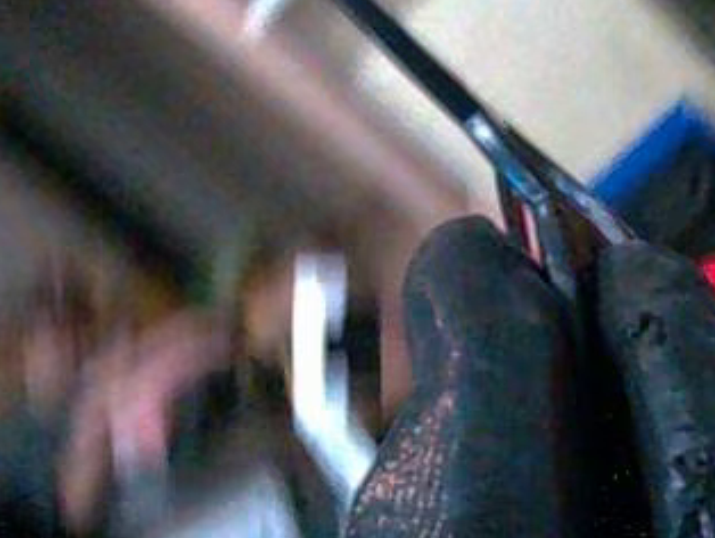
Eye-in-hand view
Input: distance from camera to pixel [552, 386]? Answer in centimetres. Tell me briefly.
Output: Pixel [552, 386] sits about 6.6 centimeters away.
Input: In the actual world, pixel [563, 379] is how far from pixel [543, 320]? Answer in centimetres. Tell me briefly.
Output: Roughly 0.6 centimeters in a straight line.
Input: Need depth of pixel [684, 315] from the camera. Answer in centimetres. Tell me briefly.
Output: About 6.9 centimeters.
